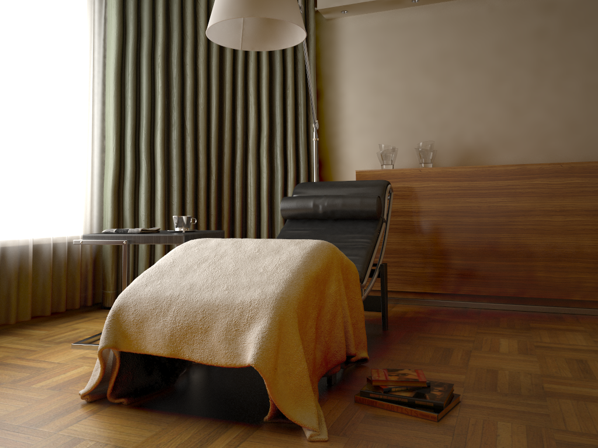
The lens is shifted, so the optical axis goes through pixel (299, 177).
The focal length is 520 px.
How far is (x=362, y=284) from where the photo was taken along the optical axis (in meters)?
2.37

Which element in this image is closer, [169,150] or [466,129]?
[169,150]

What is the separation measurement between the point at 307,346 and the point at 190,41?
2569mm

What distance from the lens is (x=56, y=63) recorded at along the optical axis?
3.08m

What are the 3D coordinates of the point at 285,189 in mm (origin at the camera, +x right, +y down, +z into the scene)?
(-98, 87, 3852)

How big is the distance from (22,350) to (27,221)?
767 mm

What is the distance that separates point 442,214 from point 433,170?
0.29 metres

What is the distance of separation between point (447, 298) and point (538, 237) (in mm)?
677

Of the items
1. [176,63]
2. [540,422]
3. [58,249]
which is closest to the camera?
[540,422]

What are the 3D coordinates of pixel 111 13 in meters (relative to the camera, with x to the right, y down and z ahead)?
(-1.23, -1.08, 3.39)

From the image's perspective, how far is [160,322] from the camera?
5.18 feet

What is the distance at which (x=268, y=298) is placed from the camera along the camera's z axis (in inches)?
59.5

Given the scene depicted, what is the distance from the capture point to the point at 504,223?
10.5 ft

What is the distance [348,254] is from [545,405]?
1126 millimetres

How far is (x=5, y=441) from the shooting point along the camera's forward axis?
1.40 meters

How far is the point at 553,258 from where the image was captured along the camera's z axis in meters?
3.08

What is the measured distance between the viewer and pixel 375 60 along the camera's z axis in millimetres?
4015

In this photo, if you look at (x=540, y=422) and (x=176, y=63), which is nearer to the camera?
(x=540, y=422)

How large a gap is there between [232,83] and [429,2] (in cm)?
159

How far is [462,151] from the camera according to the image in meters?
3.73

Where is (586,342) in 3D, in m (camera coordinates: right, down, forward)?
(1.33, 0.77, 2.39)

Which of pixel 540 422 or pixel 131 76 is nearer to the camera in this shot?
pixel 540 422

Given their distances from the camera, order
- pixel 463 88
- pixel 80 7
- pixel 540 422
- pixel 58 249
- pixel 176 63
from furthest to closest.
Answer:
pixel 463 88 → pixel 176 63 → pixel 80 7 → pixel 58 249 → pixel 540 422
